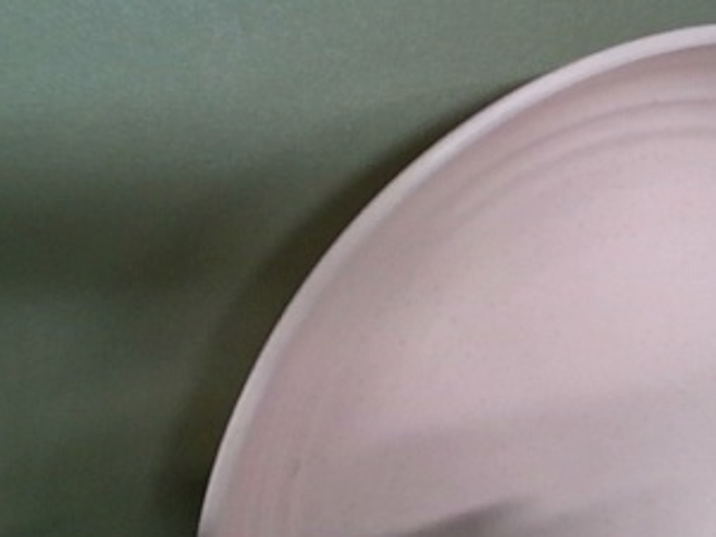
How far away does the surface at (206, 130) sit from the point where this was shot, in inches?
6.2 in
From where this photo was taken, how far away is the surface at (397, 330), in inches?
6.7 in
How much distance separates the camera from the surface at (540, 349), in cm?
18.0 cm
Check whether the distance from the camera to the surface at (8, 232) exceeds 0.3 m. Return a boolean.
false
